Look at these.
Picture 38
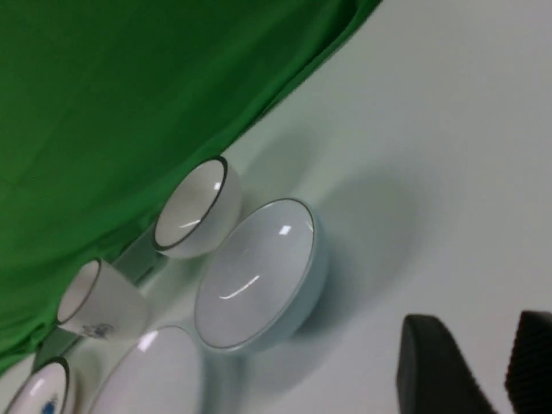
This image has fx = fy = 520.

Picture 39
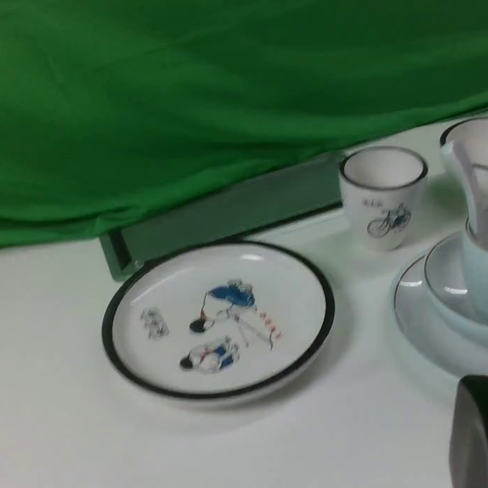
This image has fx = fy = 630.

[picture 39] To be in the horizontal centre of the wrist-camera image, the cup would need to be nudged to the left.
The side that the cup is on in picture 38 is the left.
